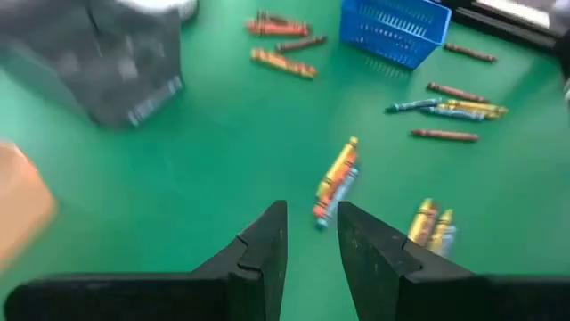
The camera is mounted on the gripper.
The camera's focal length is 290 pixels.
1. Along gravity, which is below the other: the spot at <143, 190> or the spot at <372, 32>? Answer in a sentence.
The spot at <143, 190> is lower.
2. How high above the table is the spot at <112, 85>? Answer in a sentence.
It's 0.054m up.
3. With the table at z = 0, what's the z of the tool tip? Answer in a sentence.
The tips are 0.162m up.
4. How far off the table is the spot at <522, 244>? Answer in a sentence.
Its height is 0.000m.
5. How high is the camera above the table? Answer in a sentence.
It's 0.262m up.
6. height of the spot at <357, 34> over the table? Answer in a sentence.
It's 0.021m up.
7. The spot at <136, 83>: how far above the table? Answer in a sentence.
It's 0.039m up.
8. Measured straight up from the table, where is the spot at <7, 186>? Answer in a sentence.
Its height is 0.056m.
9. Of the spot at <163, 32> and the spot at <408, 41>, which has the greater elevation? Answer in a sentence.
The spot at <163, 32> is higher.
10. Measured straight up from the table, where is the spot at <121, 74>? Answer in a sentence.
It's 0.059m up.
